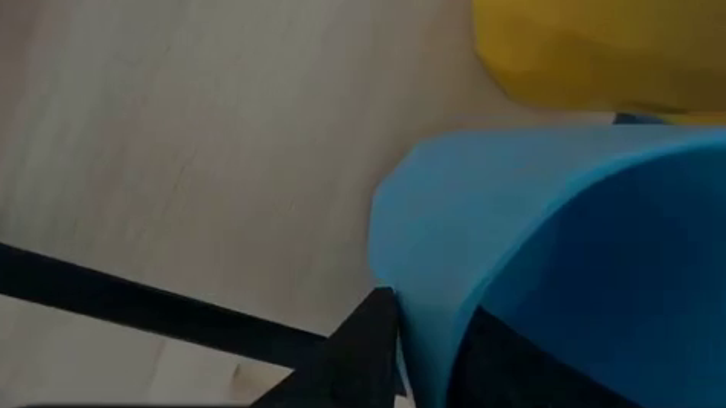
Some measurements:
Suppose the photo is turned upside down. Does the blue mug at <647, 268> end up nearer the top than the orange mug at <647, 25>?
yes
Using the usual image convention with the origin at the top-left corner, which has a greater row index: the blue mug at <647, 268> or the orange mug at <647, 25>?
the blue mug
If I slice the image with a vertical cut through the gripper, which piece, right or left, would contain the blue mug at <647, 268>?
right
